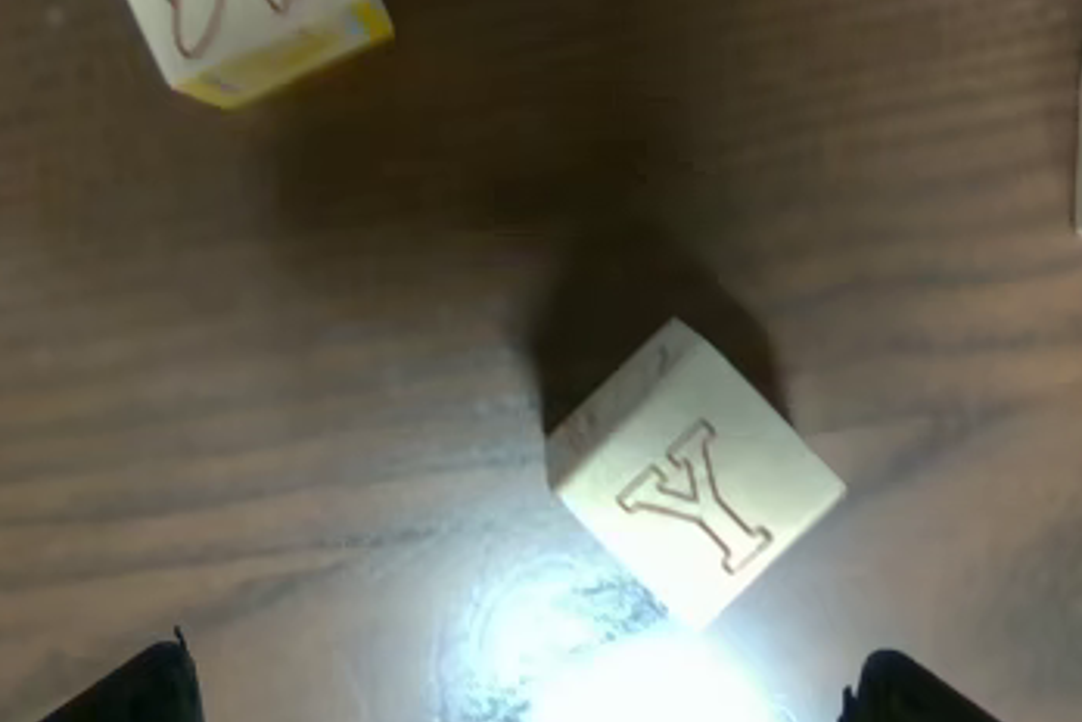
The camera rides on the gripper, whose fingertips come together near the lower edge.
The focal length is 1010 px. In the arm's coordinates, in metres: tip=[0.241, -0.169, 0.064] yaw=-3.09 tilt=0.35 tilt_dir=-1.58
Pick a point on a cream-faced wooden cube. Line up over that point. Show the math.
Cream-faced wooden cube: pixel (688, 474)
Where the gripper would land: (511, 499)
Offset right in the picture ≈ 0.024 m
Offset up in the picture ≈ 0.012 m
Picture right, in the arm's axes = (cos(yaw), sin(yaw)) = (cos(-3.09), sin(-3.09)) = (-0.999, -0.052)
Picture up, in the arm's axes = (-sin(yaw), cos(yaw)) = (0.052, -0.999)
Move = offset right × picture right + offset up × picture up = 0.024 × (-0.999, -0.052) + 0.012 × (0.052, -0.999) = (-0.023, -0.013) m
Target = tip + move = (0.241, -0.169) + (-0.023, -0.013) = (0.218, -0.182) m
Length of the move = √((-0.023)² + (-0.013)²) = 0.026 m
Lined up already (within 0.02 m)? 0.026 ≥ 0.02, so no
